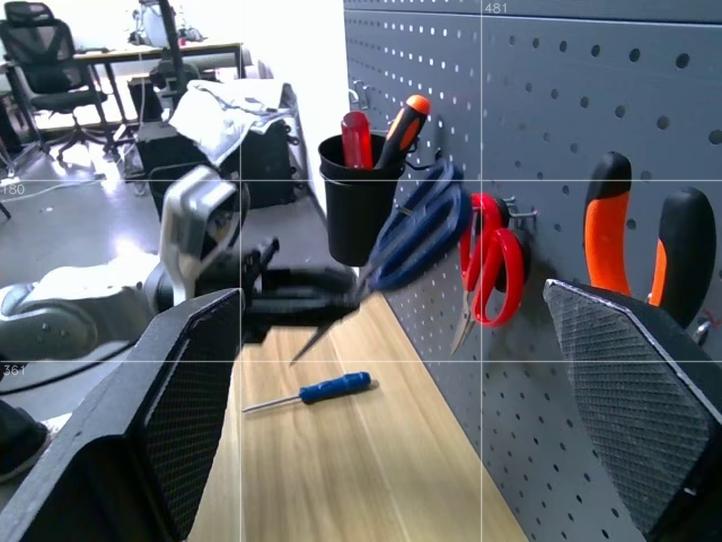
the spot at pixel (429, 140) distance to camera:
439 mm
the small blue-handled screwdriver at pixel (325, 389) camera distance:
519 mm
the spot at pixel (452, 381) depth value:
489 mm
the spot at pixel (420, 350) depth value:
569 mm
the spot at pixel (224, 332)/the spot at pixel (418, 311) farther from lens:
The spot at pixel (418, 311)
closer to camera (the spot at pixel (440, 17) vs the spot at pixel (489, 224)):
The spot at pixel (489, 224)
